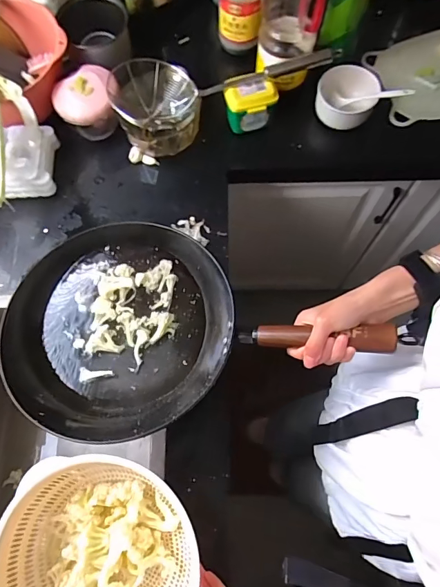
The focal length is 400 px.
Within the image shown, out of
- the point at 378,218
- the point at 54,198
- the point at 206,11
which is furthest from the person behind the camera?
the point at 378,218

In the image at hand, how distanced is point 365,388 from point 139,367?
321 millimetres

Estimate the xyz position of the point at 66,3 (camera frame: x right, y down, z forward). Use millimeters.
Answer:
(-308, -566, 853)

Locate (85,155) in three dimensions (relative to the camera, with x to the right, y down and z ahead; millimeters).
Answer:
(-271, -266, 826)

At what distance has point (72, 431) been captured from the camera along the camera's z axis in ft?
1.573

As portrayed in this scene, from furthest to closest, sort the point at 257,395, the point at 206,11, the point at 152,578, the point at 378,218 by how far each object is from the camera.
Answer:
1. the point at 257,395
2. the point at 378,218
3. the point at 206,11
4. the point at 152,578

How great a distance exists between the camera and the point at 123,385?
578mm

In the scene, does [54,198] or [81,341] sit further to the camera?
[54,198]

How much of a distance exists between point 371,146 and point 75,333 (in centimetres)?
65.7

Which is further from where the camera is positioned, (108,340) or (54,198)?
(54,198)

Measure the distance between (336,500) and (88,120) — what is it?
2.540 feet

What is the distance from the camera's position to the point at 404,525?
444 mm

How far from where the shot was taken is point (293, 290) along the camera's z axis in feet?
5.130

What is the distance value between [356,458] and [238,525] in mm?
899

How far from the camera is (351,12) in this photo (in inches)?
31.30

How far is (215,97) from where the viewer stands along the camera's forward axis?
778mm

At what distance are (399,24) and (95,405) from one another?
1091mm

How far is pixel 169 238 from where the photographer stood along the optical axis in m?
0.616

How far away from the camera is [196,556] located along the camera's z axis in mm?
486

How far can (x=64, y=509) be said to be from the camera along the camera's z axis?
0.544m

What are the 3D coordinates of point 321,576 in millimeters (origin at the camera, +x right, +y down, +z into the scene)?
(112, 316, 421)

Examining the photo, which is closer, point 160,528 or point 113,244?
point 160,528

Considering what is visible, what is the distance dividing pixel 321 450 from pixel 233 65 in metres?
0.849
